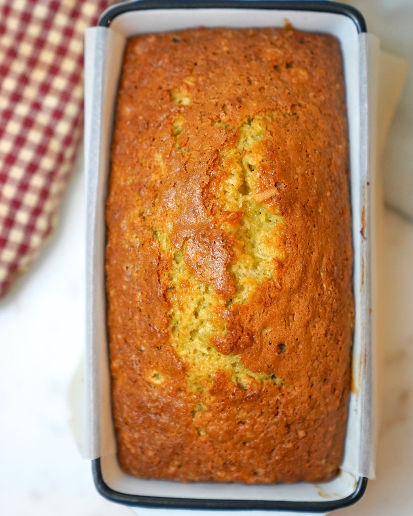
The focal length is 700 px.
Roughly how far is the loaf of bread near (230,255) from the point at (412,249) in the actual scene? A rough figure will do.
13 centimetres

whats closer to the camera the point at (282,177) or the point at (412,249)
the point at (282,177)

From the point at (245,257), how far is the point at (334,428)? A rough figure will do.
10 centimetres

